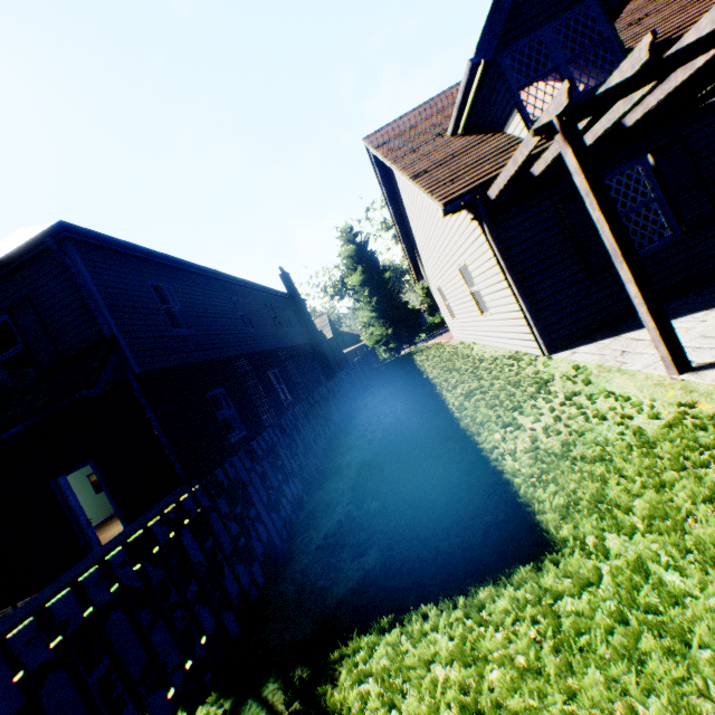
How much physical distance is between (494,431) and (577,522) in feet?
6.72

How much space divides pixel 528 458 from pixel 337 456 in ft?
14.3

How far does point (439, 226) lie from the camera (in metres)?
9.70

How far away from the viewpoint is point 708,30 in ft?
11.7

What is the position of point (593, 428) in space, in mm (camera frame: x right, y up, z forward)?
(2420, -727, 3662)

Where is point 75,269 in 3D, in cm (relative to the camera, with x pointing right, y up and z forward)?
(-609, 189, 772)

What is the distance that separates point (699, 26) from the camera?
362cm

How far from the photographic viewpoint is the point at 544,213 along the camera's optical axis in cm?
677

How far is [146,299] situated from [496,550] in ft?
32.7

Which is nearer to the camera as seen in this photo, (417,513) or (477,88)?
(417,513)

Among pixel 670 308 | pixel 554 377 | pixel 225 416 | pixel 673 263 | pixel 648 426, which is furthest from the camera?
pixel 225 416

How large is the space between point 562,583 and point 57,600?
9.69ft

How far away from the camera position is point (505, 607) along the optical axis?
2.19m

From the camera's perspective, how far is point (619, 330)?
628cm

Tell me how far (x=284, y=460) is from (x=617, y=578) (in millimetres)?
4302

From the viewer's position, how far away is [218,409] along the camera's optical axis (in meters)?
11.0

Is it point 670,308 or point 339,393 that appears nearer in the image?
point 670,308

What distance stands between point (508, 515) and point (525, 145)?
14.4 feet

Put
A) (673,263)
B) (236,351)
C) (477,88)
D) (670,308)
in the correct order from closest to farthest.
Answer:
(670,308) → (673,263) → (477,88) → (236,351)

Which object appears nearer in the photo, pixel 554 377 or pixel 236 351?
pixel 554 377

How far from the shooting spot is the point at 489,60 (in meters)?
6.40

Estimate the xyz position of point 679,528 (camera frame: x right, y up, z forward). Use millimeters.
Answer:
(1932, -1028, 2143)

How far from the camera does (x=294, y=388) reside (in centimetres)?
1700
